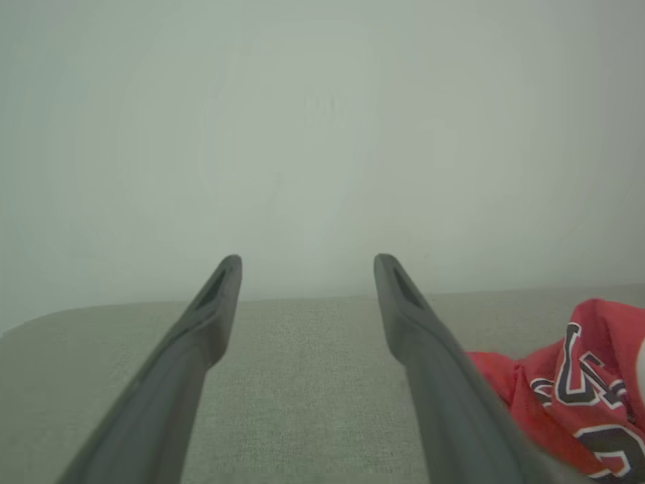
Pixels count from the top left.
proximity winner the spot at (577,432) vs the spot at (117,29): the spot at (577,432)
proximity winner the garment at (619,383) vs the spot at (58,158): the garment at (619,383)
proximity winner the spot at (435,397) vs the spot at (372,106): the spot at (435,397)
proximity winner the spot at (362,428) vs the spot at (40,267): the spot at (362,428)
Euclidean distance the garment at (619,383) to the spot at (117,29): 0.647 metres
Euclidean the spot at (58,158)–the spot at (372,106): 0.486 metres
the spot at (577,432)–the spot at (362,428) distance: 0.139 metres
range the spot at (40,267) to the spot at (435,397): 0.678 metres
